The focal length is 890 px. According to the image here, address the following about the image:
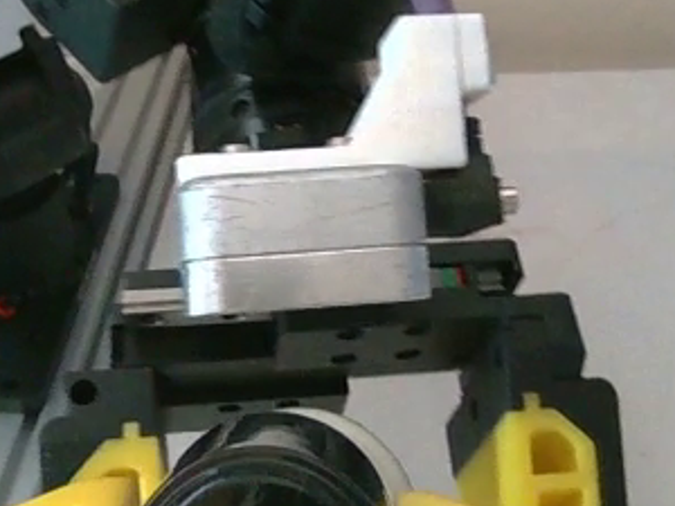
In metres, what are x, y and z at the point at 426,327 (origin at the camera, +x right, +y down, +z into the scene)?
(0.020, 0.017, 0.203)

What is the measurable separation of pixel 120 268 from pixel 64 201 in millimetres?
67

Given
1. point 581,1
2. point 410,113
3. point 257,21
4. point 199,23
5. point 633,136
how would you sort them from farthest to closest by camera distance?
point 581,1 > point 633,136 > point 199,23 > point 257,21 > point 410,113

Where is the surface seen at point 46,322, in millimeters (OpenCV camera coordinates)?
(-158, 38, 469)

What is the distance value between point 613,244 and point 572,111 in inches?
5.98

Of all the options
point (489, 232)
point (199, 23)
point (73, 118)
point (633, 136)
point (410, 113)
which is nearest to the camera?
point (410, 113)

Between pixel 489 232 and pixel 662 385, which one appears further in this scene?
pixel 489 232

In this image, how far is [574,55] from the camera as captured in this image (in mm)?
761

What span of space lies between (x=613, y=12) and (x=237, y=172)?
662mm

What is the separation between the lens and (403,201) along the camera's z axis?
14.8 centimetres

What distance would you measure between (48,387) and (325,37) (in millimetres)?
293

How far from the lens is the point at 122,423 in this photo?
0.621 ft

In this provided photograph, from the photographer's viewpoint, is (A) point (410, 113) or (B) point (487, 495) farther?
(B) point (487, 495)

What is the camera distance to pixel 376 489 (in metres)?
0.087

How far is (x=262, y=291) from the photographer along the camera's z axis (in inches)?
5.76

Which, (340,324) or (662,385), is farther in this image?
(662,385)

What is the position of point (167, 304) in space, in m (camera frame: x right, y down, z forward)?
(-0.040, 0.012, 0.207)

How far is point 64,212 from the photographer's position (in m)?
0.466

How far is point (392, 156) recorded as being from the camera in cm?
15.0

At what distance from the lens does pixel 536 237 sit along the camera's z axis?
52.9 cm

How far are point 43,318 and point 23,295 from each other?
19 mm

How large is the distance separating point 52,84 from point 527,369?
0.998 feet

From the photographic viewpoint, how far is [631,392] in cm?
43.6
